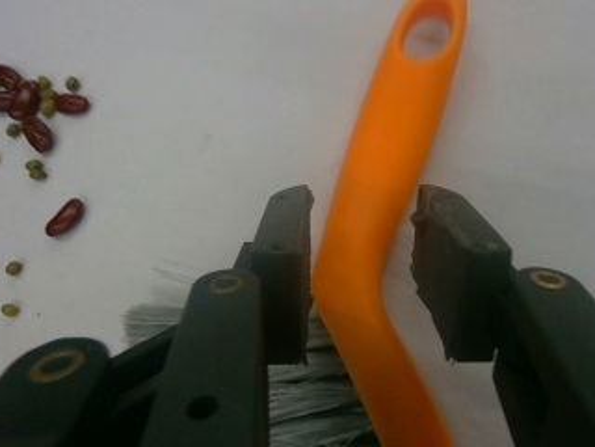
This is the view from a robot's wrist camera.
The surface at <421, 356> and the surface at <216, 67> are 12.5 centimetres apart.
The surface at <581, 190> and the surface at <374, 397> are 8.9 centimetres apart.
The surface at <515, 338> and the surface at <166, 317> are 9.7 centimetres apart.
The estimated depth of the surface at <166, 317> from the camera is 12.5 centimetres.
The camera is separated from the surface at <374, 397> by 10.0 centimetres.
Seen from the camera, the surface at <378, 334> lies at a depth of 10.4 centimetres.
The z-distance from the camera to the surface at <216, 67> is 15.5 centimetres.
